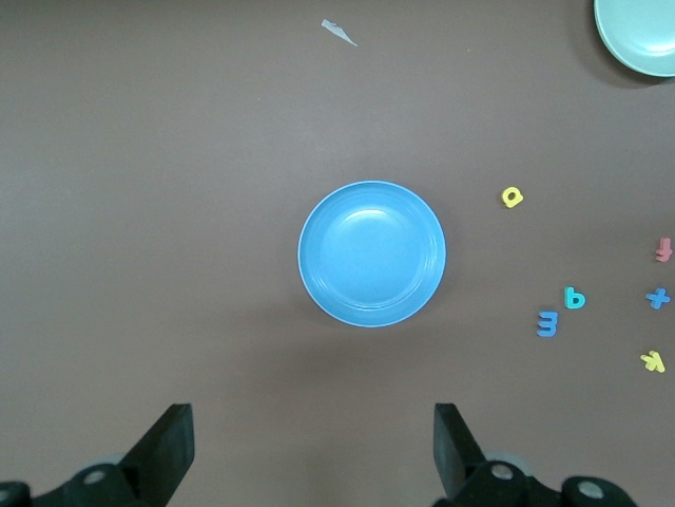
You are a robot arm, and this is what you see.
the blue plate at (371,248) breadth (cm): 20
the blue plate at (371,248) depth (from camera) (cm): 57
